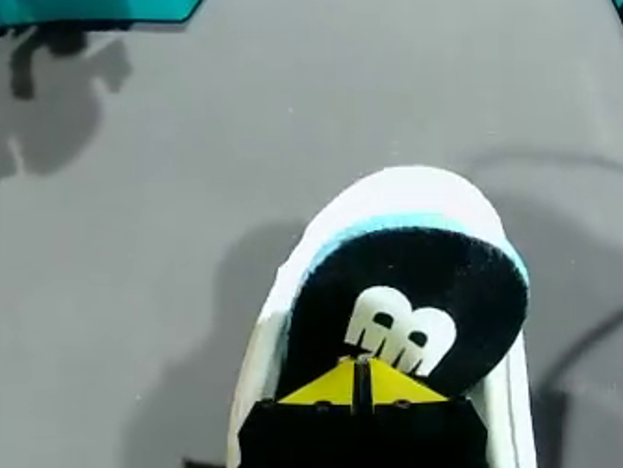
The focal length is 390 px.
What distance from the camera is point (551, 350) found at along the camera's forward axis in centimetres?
17.5

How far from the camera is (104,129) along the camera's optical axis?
22.5cm

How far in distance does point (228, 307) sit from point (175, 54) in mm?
177

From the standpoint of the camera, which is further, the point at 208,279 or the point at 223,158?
the point at 223,158

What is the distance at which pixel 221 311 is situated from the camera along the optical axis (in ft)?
0.615

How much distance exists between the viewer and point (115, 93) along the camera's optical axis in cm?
23.4

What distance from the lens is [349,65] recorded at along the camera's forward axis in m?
0.237

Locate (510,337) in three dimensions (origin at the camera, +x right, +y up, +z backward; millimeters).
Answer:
(51, -27, -90)

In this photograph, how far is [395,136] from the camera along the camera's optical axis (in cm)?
21.8

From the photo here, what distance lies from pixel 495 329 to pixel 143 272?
0.561 feet

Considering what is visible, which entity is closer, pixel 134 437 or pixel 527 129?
pixel 134 437

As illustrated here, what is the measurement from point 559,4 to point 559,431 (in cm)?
35.9

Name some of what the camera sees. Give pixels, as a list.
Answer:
- shoe (390,192)
- black insole (401,290)

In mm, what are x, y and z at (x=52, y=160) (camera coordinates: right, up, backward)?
(-174, 46, -218)

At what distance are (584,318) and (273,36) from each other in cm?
26.8

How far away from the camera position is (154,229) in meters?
0.202

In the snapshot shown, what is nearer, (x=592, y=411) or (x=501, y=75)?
(x=592, y=411)

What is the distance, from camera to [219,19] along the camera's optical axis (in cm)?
25.5
